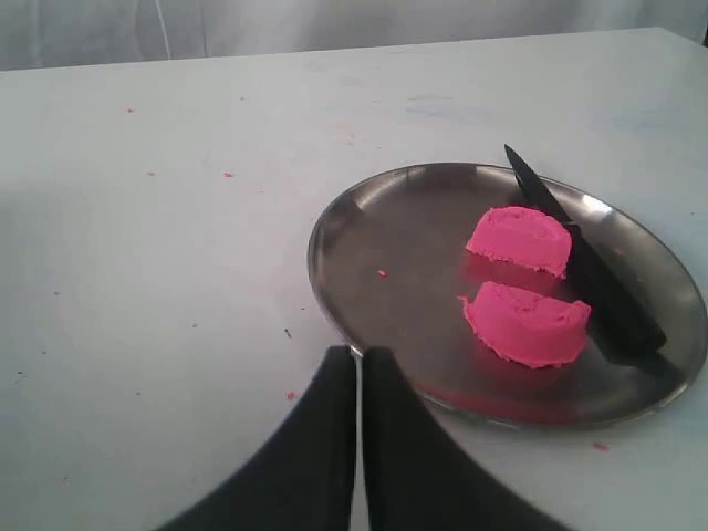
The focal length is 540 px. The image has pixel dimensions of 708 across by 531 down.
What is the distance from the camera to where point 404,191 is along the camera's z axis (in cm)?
46.1

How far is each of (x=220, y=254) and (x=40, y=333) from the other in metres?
0.119

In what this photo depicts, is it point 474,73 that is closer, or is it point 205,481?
point 205,481

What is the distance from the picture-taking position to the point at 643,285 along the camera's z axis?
1.259 ft

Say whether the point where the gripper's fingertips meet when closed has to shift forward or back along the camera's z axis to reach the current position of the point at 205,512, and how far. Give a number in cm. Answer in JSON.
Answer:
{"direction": "back", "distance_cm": 5.9}

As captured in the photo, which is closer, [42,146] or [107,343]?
[107,343]

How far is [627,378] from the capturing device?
0.313 metres

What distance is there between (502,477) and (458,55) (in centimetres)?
61.7

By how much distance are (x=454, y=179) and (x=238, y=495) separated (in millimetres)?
431

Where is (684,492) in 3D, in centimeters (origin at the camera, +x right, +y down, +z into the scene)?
(16.0, 12.2, 26.5)

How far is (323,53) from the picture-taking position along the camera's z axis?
726mm

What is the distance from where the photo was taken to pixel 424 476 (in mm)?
70

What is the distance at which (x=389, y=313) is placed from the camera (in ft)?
1.144

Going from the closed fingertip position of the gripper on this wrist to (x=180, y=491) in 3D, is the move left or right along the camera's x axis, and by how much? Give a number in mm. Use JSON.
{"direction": "left", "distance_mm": 80}

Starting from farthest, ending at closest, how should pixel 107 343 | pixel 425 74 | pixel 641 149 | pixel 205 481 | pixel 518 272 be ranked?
pixel 425 74, pixel 641 149, pixel 518 272, pixel 107 343, pixel 205 481

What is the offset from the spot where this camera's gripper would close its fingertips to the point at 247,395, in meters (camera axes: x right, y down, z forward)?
(-0.058, 0.051, 0.174)

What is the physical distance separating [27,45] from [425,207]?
55.3 centimetres

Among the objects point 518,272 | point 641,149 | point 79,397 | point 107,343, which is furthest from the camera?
point 641,149

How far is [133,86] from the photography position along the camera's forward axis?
0.600 m

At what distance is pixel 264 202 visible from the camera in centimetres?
44.2

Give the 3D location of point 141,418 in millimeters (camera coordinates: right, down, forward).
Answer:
(-107, 90, 278)

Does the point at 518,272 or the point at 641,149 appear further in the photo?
the point at 641,149

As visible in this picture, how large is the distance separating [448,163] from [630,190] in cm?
16.8

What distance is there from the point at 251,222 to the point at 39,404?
7.39 inches

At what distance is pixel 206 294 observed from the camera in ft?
1.156

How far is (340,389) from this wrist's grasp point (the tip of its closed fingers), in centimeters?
2.6

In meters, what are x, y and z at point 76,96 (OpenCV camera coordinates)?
(-0.286, -0.150, 0.571)
